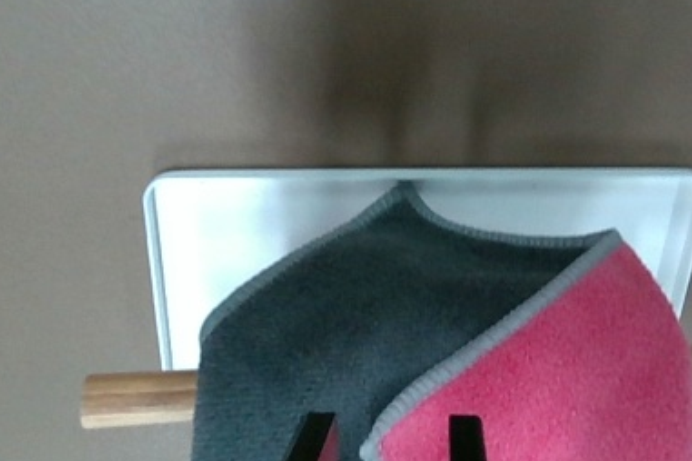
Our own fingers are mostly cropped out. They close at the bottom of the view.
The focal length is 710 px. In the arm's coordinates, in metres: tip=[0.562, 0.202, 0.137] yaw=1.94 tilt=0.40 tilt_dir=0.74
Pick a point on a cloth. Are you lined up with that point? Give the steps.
Cloth: at (469, 363)
Where the gripper would land: (374, 325)
Error right in the picture ≈ 0.026 m
Error up in the picture ≈ -0.006 m
Picture right, in the arm's axes = (cos(yaw), sin(yaw)) = (cos(1.94), sin(1.94)) = (-0.361, 0.933)
Picture up, in the arm's axes = (-sin(yaw), cos(yaw)) = (-0.933, -0.361)
Move = error right × picture right + error up × picture up = 0.026 × (-0.361, 0.933) + (-0.006) × (-0.933, -0.361) = (-0.004, 0.026) m
Target = tip + move = (0.562, 0.202) + (-0.004, 0.026) = (0.558, 0.228) m
Length of the move = √((-0.004)² + 0.026²) = 0.026 m
Lined up (within 0.02 m)? 0.026 ≥ 0.02, so no
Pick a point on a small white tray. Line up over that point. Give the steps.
Small white tray: at (242, 229)
Where the gripper would land: (374, 325)
Error right in the picture ≈ -0.048 m
Error up in the picture ≈ -0.016 m (as if seen from straight overhead; perspective puts the point's pixel above the landing spot)
Picture right, in the arm's axes = (cos(yaw), sin(yaw)) = (cos(1.94), sin(1.94)) = (-0.361, 0.933)
Picture up, in the arm's axes = (-sin(yaw), cos(yaw)) = (-0.933, -0.361)
Move = error right × picture right + error up × picture up = -0.048 × (-0.361, 0.933) + (-0.016) × (-0.933, -0.361) = (0.032, -0.039) m
Target = tip + move = (0.562, 0.202) + (0.032, -0.039) = (0.594, 0.163) m
Length of the move = √(0.032² + (-0.039)²) = 0.050 m
Lined up to begin with (within 0.02 m)? 0.050 ≥ 0.02, so no
